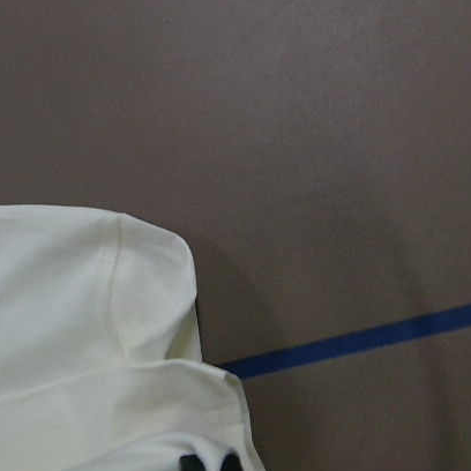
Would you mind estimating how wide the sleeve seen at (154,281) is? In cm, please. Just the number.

4.8

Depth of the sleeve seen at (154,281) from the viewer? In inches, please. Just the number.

11.5

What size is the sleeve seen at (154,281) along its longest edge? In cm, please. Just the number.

7.3

